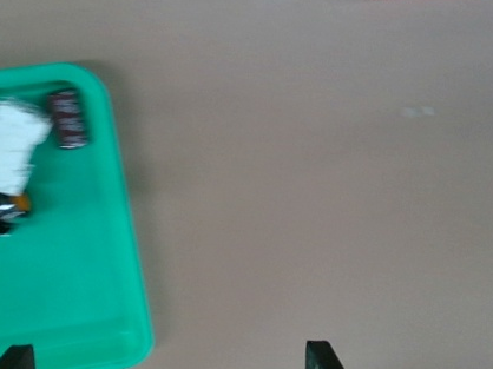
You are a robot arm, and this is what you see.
Looking down from my wrist, is the green tray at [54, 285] off to my left?
[1] Yes
[2] No
-> [1] Yes
Tell me the distance between the camera and the green tray.
[1] 0.149 metres
[2] 0.269 metres
[3] 0.485 metres
-> [3] 0.485 metres
